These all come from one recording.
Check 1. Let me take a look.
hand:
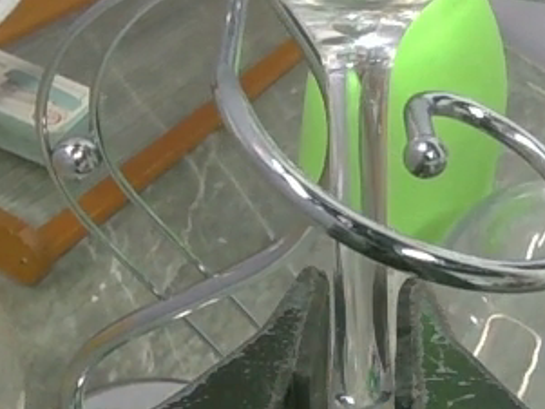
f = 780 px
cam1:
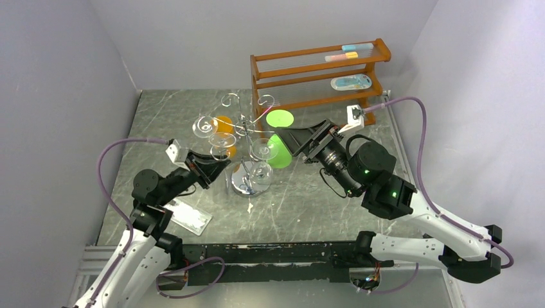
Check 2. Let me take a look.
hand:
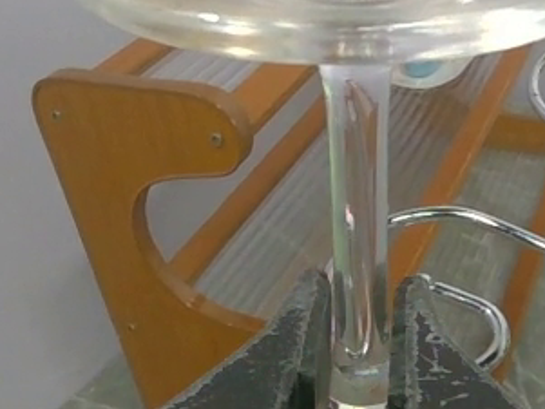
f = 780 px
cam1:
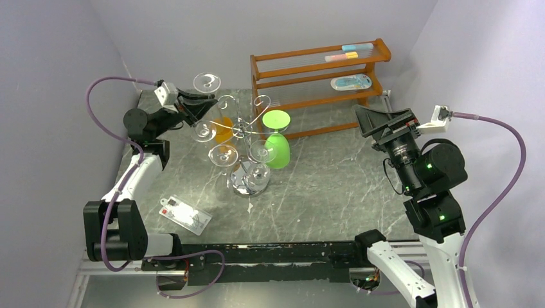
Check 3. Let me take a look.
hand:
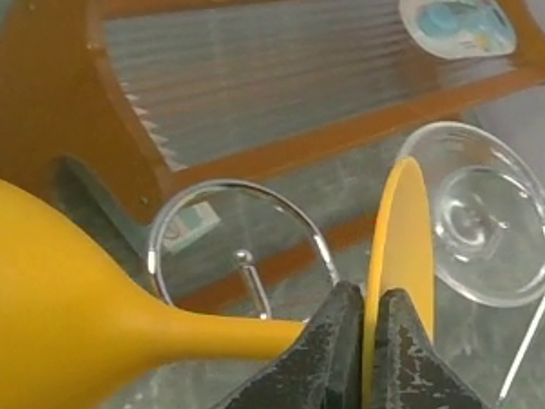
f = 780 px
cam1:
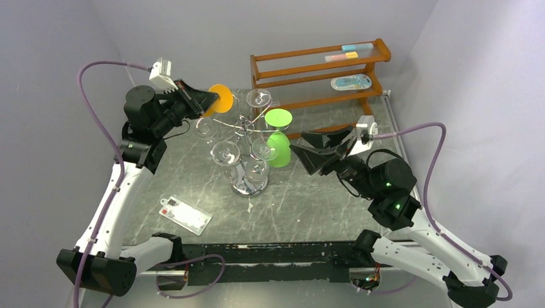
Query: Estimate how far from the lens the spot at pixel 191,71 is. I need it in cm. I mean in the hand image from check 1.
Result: 67.0 centimetres
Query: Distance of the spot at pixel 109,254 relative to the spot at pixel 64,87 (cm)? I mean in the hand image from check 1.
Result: 11.7 centimetres
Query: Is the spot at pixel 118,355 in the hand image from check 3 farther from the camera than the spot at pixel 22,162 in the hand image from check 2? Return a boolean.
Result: false
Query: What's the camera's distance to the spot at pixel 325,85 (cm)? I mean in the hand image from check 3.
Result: 55.6 centimetres
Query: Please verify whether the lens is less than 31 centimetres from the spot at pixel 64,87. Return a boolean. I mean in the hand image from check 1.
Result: false
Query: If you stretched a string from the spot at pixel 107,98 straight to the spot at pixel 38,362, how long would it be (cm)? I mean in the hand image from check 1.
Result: 23.8 centimetres
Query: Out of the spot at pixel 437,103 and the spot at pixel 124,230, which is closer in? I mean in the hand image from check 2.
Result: the spot at pixel 124,230
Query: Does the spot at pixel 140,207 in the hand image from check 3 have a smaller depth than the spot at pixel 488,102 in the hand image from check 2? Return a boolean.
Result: true
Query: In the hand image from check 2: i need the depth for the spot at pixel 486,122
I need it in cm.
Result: 57.0 centimetres
